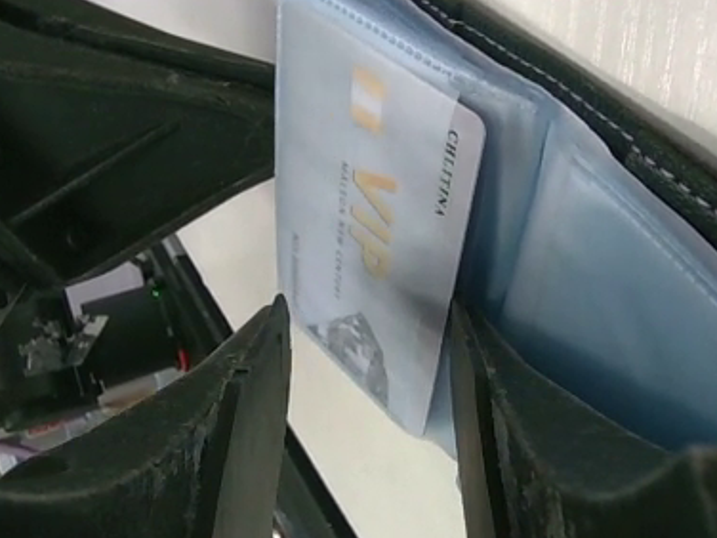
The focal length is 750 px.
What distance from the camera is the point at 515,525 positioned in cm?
6.9

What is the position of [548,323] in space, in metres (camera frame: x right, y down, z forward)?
(0.031, 0.009, 0.121)

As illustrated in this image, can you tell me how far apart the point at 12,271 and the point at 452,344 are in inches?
4.73

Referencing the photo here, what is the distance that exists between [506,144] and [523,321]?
0.103ft

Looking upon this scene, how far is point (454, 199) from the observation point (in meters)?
0.13

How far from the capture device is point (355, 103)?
0.14 metres

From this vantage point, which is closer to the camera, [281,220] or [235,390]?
[235,390]

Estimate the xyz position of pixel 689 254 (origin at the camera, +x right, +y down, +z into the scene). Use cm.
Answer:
(4.2, -0.2, 9.3)

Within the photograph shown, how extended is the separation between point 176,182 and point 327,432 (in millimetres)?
136

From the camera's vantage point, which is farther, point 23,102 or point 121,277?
point 121,277

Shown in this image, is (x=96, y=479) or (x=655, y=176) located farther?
(x=655, y=176)

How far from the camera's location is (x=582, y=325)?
114 mm

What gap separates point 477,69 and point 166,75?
85 mm

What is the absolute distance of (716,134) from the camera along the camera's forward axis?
0.09 meters

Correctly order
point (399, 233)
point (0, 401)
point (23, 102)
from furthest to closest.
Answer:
point (0, 401)
point (23, 102)
point (399, 233)

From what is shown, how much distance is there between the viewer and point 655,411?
10.5 centimetres

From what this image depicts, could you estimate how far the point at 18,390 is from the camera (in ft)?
1.53

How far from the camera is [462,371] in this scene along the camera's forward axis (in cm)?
12.1

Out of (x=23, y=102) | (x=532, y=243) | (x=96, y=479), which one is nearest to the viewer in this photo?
(x=96, y=479)

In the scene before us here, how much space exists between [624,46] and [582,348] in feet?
0.15

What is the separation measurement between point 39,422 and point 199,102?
14.44 inches

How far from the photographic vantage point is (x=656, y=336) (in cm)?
10.1

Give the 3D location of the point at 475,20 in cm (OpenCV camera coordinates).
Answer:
(2.0, -4.1, 12.1)
